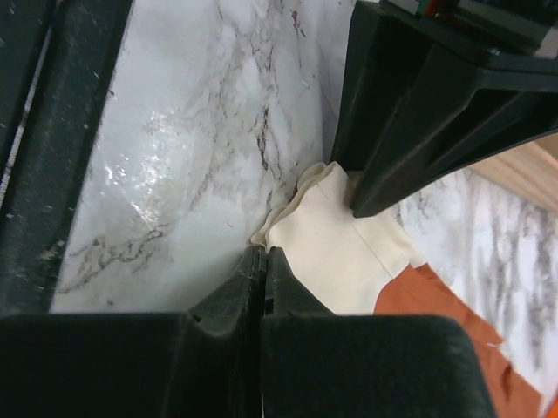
[request] At what distance from the camera does the surface at column 166, row 237 appear? No need to be exact.
[reply] 135 millimetres
[request] Along the viewing direction, how far away is the surface at column 60, row 300? No need to be exact.
[reply] 113 millimetres
[request] Checking: how far is the surface at column 58, row 17 from my camera right now? No need to be exact.
[reply] 122 millimetres
[request] I need to know which of the surface at column 37, row 136 and the surface at column 228, row 25 is farther from the camera.
[reply] The surface at column 228, row 25
[request] Any idea how far the surface at column 60, row 300 is from the surface at column 58, row 17? No need to be exact.
[reply] 101 millimetres
